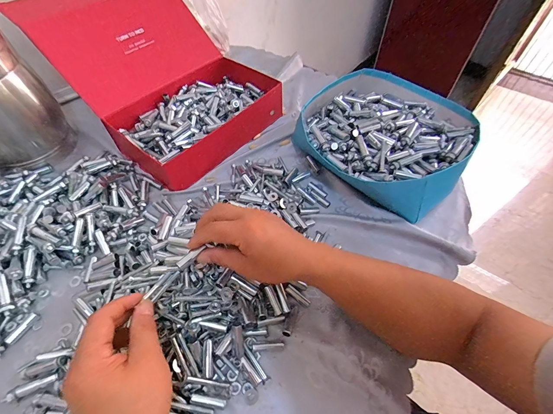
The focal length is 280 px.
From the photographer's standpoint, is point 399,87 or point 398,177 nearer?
point 398,177

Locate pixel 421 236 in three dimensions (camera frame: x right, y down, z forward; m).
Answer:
(0.224, 0.045, 0.430)

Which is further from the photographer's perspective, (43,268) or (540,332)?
(43,268)

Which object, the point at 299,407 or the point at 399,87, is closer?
the point at 299,407

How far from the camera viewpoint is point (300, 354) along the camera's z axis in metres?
0.344

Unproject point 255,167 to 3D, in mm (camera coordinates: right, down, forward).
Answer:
(-39, -73, 516)

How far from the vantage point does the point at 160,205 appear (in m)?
0.471

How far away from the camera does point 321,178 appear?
518 mm

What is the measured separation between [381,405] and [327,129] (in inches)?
15.74

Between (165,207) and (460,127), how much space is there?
533mm

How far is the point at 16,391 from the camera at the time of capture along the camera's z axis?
31.4 centimetres

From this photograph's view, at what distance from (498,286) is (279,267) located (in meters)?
1.314

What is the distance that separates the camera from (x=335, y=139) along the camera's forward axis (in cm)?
46.7

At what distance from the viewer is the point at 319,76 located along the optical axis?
715mm

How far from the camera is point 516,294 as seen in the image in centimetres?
116.0

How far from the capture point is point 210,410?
12.09 inches

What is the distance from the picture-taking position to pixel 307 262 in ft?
0.997

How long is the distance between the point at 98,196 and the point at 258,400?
0.393 metres

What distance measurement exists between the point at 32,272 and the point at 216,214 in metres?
0.300

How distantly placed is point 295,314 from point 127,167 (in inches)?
15.68

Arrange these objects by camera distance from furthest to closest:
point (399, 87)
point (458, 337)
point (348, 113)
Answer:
point (399, 87), point (348, 113), point (458, 337)

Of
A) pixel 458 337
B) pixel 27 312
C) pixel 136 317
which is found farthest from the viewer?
pixel 27 312

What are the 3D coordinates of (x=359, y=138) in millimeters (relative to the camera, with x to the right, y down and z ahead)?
(134, -111, 448)
